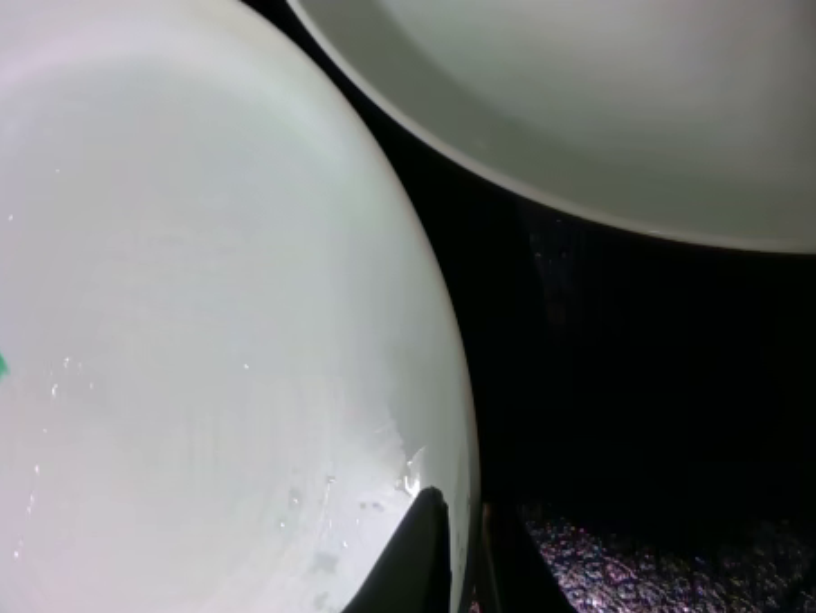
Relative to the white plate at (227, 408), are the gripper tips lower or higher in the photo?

lower

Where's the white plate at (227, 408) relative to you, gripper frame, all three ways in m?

0.047 to the left, then 0.004 up, then 0.032 forward

